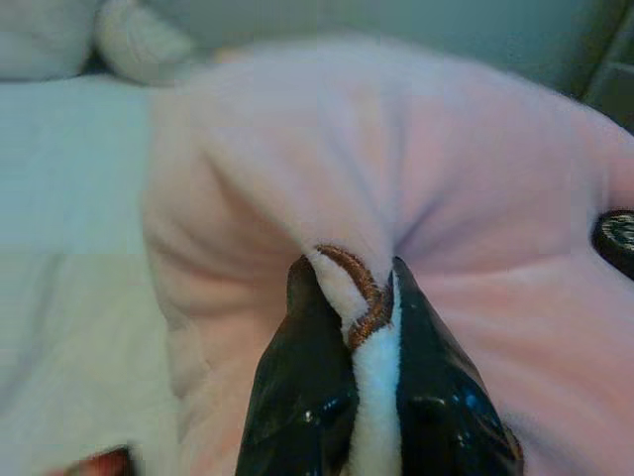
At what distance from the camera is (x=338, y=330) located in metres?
0.063

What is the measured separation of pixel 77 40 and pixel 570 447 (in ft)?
3.394

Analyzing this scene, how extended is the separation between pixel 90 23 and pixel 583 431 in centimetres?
103.3

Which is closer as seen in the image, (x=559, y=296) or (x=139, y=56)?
(x=559, y=296)

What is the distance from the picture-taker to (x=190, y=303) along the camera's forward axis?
5.09 inches

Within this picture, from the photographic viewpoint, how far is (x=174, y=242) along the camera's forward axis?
0.380 feet

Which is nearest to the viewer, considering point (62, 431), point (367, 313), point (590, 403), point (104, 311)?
point (367, 313)

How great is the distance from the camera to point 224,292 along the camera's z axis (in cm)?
12.3

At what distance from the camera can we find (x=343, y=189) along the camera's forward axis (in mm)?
81

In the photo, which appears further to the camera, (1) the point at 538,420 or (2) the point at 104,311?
(2) the point at 104,311

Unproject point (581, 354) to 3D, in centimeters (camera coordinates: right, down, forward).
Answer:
(6.3, 2.7, 9.7)

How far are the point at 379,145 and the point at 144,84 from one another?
90.3cm

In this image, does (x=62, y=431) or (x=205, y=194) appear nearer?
(x=205, y=194)

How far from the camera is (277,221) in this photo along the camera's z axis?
3.04 inches

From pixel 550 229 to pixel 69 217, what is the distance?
48.5 cm

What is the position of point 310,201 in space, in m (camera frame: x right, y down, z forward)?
(-0.002, -0.007, 0.076)

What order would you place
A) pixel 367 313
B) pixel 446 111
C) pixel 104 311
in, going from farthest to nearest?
pixel 104 311, pixel 446 111, pixel 367 313

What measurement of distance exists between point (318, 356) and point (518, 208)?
8.3 cm

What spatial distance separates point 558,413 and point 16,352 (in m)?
0.357

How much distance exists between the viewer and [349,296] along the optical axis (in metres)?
0.065

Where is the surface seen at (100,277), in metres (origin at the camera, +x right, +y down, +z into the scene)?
(-0.208, 0.035, 0.382)

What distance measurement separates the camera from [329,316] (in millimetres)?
65

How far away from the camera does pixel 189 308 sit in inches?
5.15
